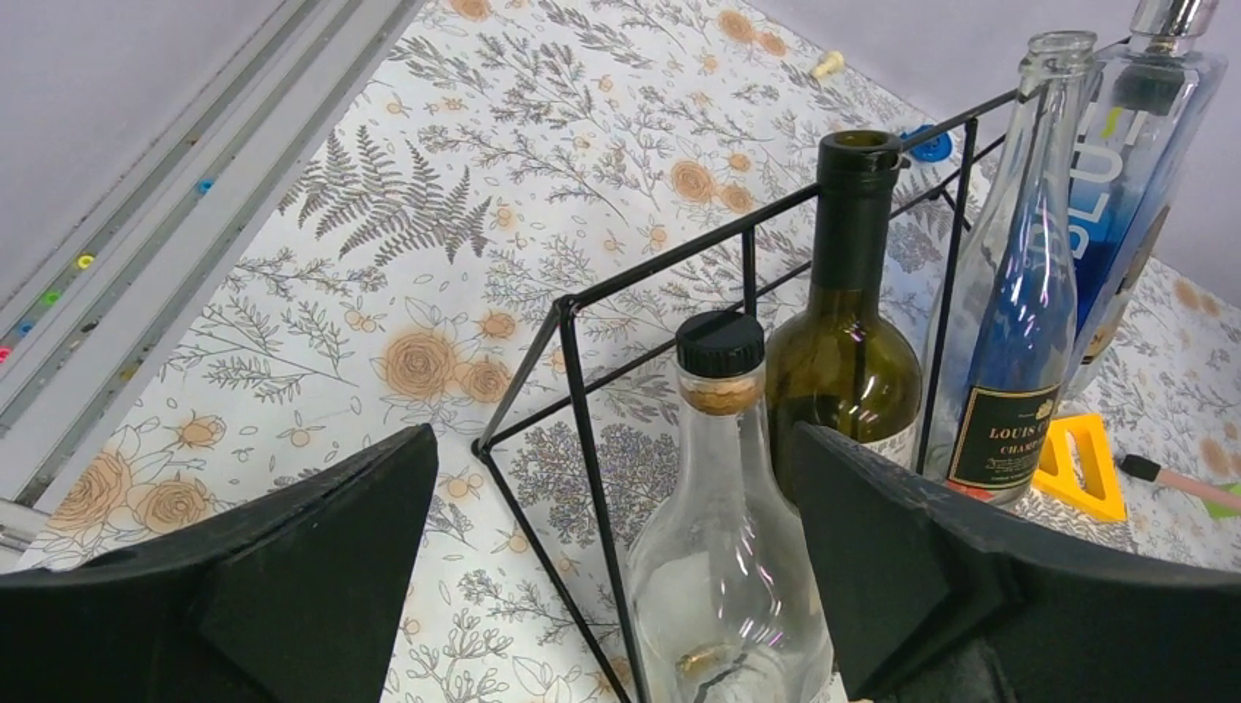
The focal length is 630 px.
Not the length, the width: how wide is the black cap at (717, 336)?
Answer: 2.7 centimeters
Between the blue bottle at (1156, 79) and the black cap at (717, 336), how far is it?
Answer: 34.0 centimeters
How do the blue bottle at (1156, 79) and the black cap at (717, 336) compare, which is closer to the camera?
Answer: The black cap
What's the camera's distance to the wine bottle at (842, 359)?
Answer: 26.5 centimeters
